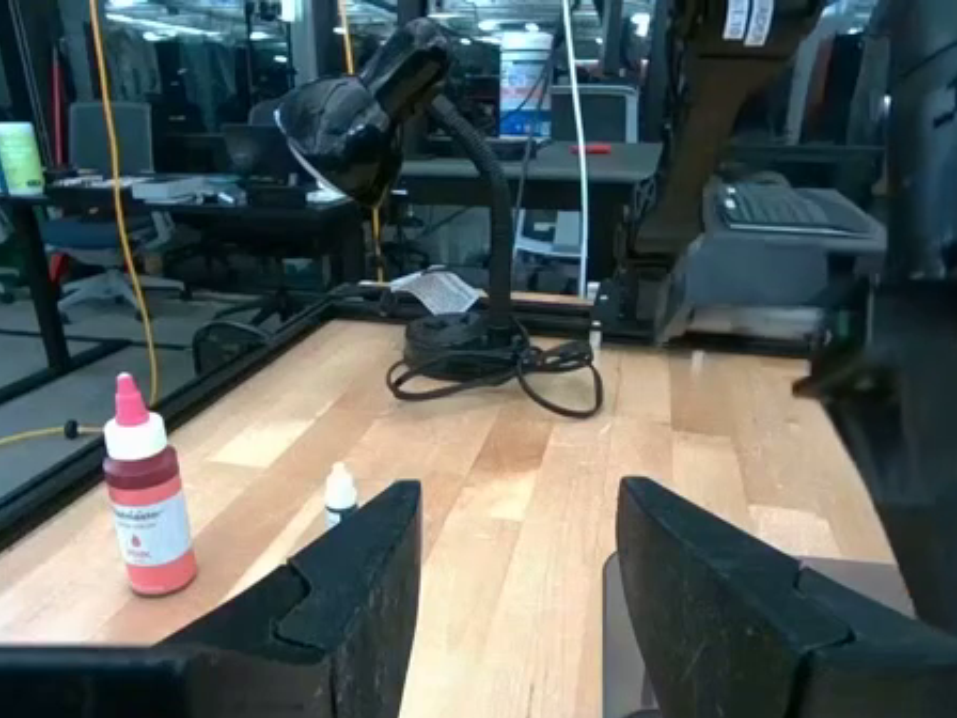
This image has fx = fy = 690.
A crop window is centered on the black lamp at (344,114). To re-center it on the small bottle at (142,477), which way should it slide, left or right?
Answer: left
From the camera's view, which of left or right makes the statement 'the small bottle at (142,477) lies to the ___ of the black lamp at (344,114)' true?
Answer: left
Would it be correct to say the black lamp at (344,114) sits farther from the lens than the small bottle at (142,477)?
Answer: yes
With y measured upward from the image's bottom edge, which of the small bottle at (142,477) or the black lamp at (344,114) comes first when sorting by y descending?
Answer: the black lamp
Relative to the black lamp at (344,114), does the small bottle at (142,477) belong to the foreground or the background of the shot?
Answer: the foreground
